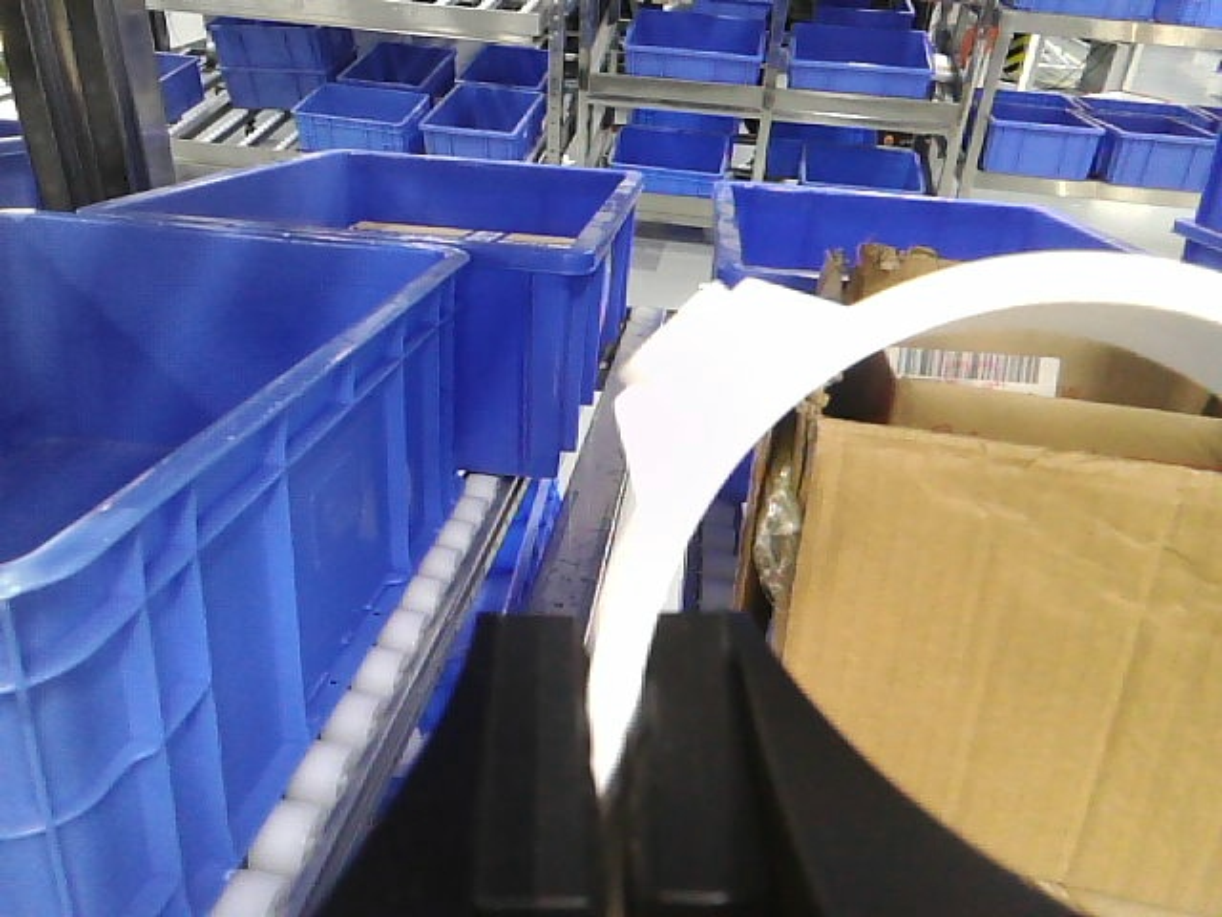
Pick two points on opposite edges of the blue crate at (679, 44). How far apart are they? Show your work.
Physical span: about 36.4 cm
Endpoints: (625, 39), (762, 52)
Span in pixels = sqrt((762 - 625)^2 + (52 - 39)^2) = 138 px
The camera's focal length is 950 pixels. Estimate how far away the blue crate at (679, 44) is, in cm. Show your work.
Distance = focal length * physical span / span in pixels = 950 * 36.4 / 138 = 250.6 cm
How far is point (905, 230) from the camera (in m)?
0.939
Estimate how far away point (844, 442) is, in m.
0.294
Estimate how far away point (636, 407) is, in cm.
12.0
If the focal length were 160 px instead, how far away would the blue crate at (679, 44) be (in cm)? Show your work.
Distance = focal length * physical span / span in pixels = 160 * 36.4 / 138 = 42.2 cm
